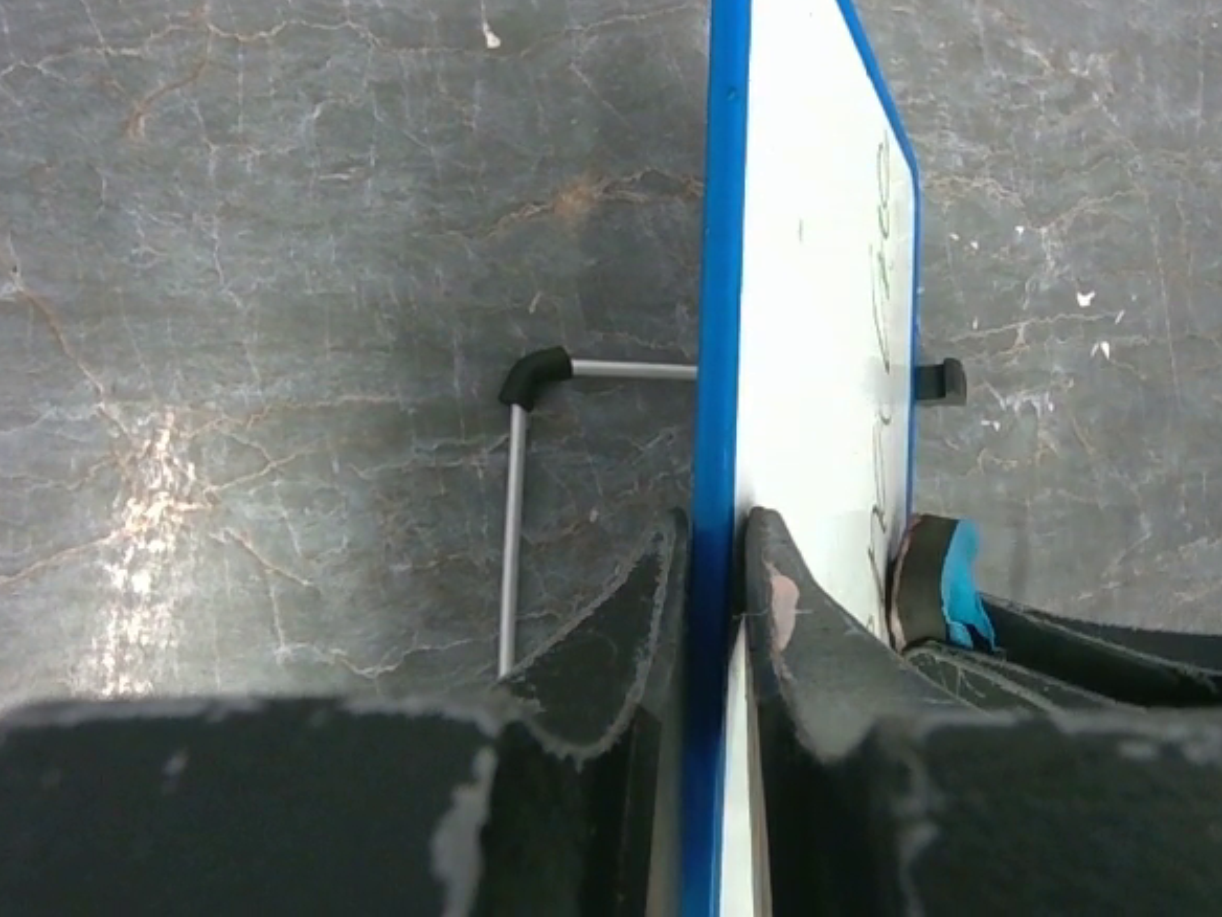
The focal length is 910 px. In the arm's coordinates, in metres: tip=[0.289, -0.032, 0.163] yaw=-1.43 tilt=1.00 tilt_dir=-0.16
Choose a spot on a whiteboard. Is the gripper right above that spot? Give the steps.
Whiteboard: pixel (810, 174)
Spot straight below the gripper: (518, 496)
Gap right in the image ≈ 0.028 m
Gap up in the image ≈ 0.068 m
Image right, in the arm's axes = (cos(yaw), sin(yaw)) = (cos(-1.43), sin(-1.43)) = (0.140, -0.990)
Image up, in the arm's axes = (-sin(yaw), cos(yaw)) = (0.990, 0.140)
Move = gap right × image right + gap up × image up = 0.028 × (0.140, -0.990) + 0.068 × (0.990, 0.140) = (0.071, -0.018) m
Goal = tip + move = (0.289, -0.032) + (0.071, -0.018) = (0.360, -0.050) m
Distance to move = √(0.071² + (-0.018)²) = 0.073 m
Lined up (within 0.02 m)? 0.073 ≥ 0.02, so no
